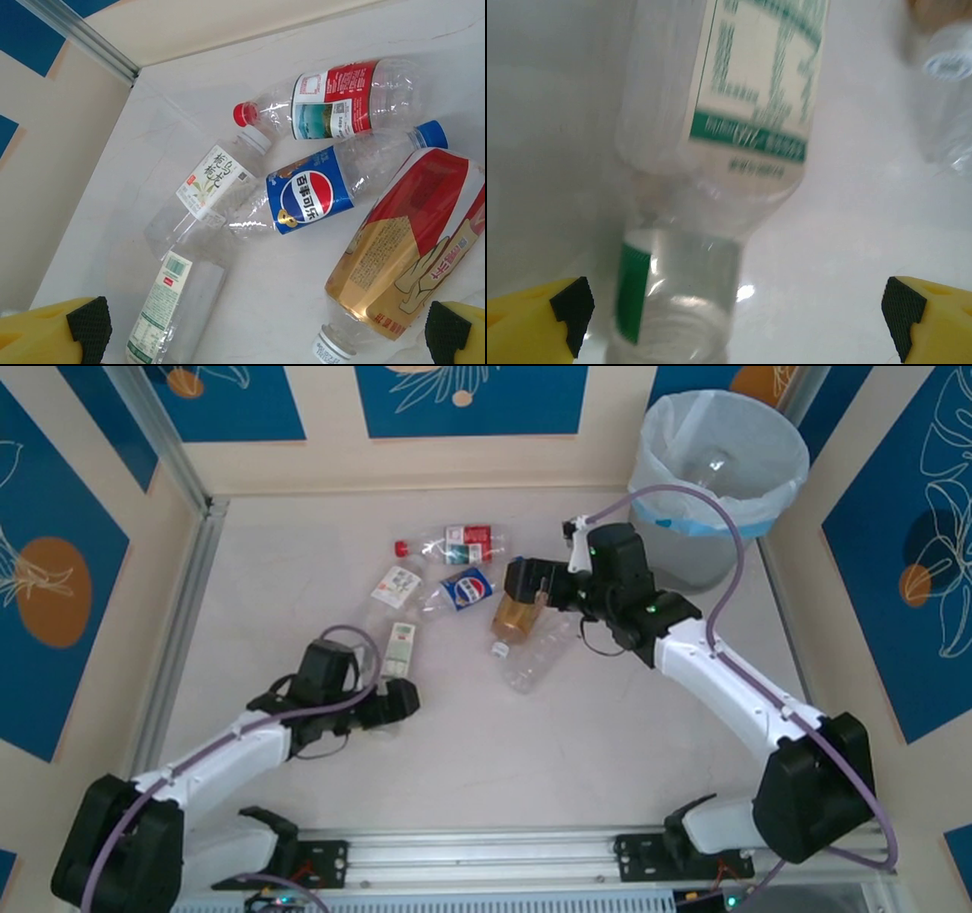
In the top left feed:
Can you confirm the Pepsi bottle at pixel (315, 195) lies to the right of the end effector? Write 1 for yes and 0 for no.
1
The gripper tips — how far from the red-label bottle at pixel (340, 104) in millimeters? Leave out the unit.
283
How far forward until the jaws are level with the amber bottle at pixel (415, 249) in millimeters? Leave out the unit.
115
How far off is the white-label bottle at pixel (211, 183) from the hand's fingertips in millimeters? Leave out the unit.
298
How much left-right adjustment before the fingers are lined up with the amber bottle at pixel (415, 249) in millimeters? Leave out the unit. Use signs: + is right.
+101
